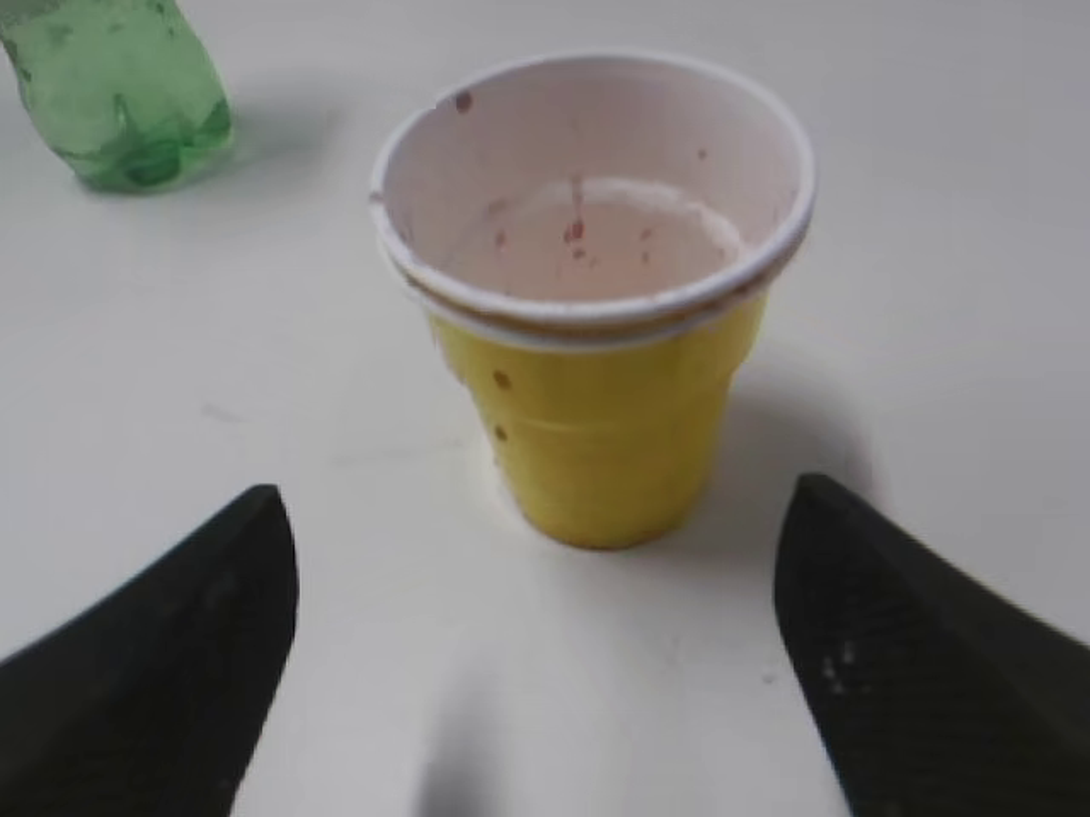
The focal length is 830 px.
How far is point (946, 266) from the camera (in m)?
0.228
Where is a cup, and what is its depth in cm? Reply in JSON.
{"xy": [591, 217], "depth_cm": 17.2}
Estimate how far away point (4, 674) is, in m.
0.074
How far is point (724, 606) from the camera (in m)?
0.168
